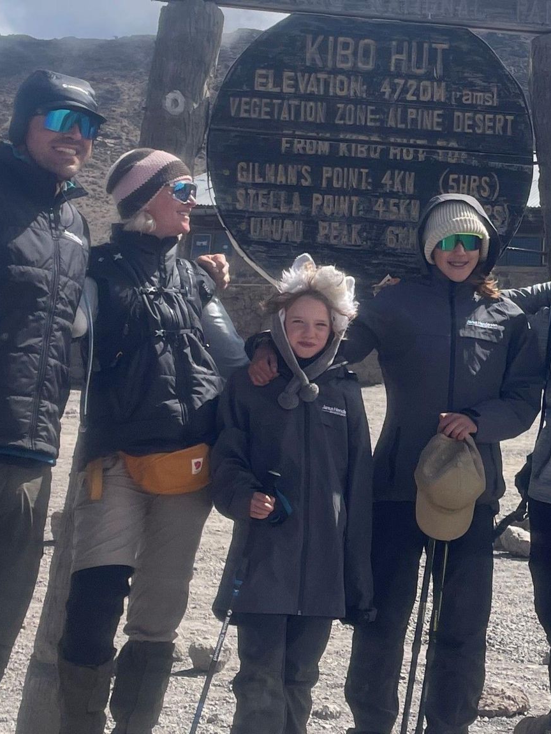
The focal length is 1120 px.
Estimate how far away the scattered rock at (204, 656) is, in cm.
441.4
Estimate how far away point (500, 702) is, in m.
4.027
